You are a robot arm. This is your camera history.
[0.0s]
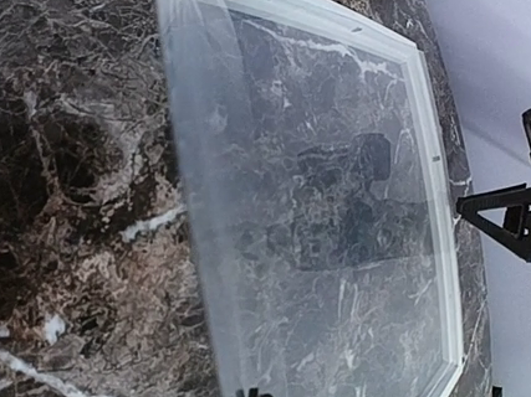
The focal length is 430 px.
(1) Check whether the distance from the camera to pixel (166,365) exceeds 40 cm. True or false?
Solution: false
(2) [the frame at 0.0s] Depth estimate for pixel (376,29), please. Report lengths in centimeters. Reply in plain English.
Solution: From where the picture was taken, pixel (376,29) is about 29.8 cm away.
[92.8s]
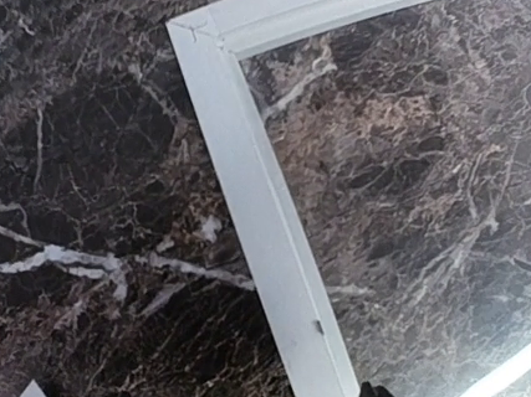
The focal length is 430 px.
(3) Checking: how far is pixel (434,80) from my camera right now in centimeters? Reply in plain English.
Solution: Pixel (434,80) appears at a camera distance of 15.9 cm.
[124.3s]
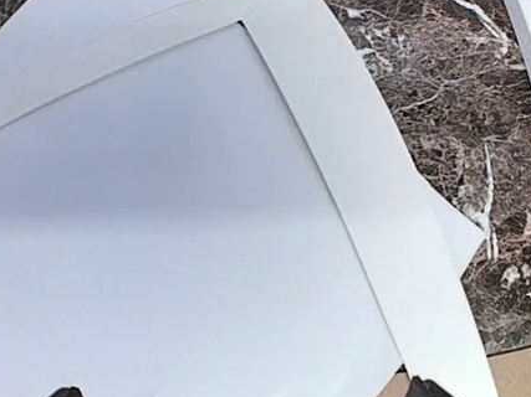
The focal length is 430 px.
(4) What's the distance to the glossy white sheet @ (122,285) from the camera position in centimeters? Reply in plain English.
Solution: The camera sees the glossy white sheet @ (122,285) at a depth of 19.9 cm.
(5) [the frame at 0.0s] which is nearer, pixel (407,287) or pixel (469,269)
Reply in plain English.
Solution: The nearer to the camera, of pixel (407,287) and pixel (469,269), is pixel (407,287).
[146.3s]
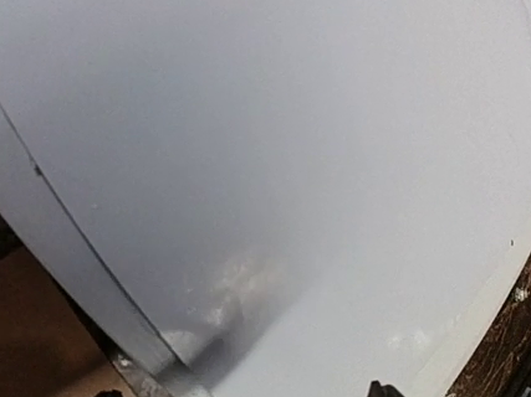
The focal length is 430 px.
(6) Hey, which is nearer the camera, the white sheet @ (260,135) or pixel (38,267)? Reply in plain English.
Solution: In this photo, of the white sheet @ (260,135) and pixel (38,267), the one closer to the camera is pixel (38,267).
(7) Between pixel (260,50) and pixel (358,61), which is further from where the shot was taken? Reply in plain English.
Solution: Comparing how far pixel (358,61) and pixel (260,50) are from the camera, the farther is pixel (358,61).
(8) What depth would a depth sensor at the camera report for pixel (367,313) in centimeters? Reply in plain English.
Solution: Pixel (367,313) has a depth from the camera of 16.1 cm.
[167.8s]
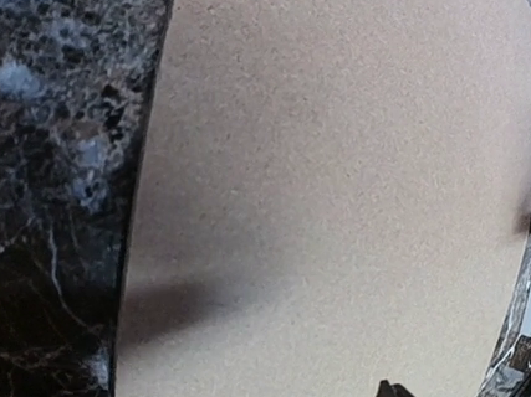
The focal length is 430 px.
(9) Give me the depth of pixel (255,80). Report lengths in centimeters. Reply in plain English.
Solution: The camera is separated from pixel (255,80) by 10.3 cm.
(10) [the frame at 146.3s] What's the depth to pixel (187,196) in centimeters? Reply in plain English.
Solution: The estimated depth of pixel (187,196) from the camera is 11.6 cm.
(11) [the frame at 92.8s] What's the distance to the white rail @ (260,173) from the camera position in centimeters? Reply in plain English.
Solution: The white rail @ (260,173) appears at a camera distance of 15.7 cm.
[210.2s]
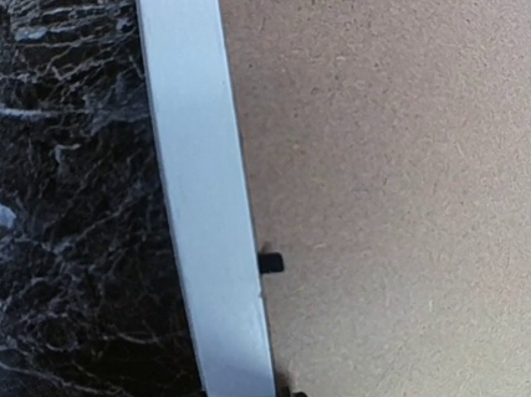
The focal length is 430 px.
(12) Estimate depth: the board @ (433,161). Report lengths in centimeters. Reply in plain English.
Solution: The board @ (433,161) is at a depth of 10.6 cm.
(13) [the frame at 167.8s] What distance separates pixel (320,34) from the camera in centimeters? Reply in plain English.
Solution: Along the camera's viewing axis, pixel (320,34) is 11.3 cm out.
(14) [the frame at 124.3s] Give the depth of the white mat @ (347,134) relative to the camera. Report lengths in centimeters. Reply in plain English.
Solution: From the look of it, the white mat @ (347,134) is 22.5 cm from the camera.
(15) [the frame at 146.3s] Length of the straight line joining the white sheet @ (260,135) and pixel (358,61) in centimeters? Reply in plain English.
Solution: The segment joining the white sheet @ (260,135) and pixel (358,61) has a length of 5.2 cm.
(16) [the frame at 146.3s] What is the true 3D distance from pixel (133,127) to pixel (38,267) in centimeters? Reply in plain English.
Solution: The vector from pixel (133,127) to pixel (38,267) has a length of 4.4 cm.
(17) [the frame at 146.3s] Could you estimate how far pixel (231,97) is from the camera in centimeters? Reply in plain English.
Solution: The z-distance from the camera to pixel (231,97) is 12.1 cm.
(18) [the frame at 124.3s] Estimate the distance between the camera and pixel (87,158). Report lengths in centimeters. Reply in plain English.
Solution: In camera coordinates, pixel (87,158) has a depth of 20.3 cm.
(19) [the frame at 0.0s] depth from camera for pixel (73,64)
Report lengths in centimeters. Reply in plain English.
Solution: The distance from the camera to pixel (73,64) is 13.4 cm.
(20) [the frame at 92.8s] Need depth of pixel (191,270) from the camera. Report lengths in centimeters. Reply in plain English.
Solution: The photo places pixel (191,270) at a depth of 15.2 cm.
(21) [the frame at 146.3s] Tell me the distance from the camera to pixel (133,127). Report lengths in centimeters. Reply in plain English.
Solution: The z-distance from the camera to pixel (133,127) is 10.6 cm.
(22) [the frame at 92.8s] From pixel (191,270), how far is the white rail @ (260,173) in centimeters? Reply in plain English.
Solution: The direct distance between pixel (191,270) and the white rail @ (260,173) works out to 4.4 cm.
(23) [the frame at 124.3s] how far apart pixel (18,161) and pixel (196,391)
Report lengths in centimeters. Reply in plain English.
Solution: Measured point to point, pixel (18,161) and pixel (196,391) are 15.0 cm apart.
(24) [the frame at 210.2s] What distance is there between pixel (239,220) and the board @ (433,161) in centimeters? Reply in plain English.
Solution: Pixel (239,220) and the board @ (433,161) are 5.4 cm apart.
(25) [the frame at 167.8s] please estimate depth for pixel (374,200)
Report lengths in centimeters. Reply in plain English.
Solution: Seen from the camera, pixel (374,200) lies at a depth of 14.4 cm.
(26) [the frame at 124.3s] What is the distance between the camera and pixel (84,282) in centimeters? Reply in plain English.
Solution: The photo places pixel (84,282) at a depth of 19.6 cm.
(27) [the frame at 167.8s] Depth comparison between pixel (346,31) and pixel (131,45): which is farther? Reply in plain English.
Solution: Of pixel (346,31) and pixel (131,45), the more remote from the camera is pixel (346,31).
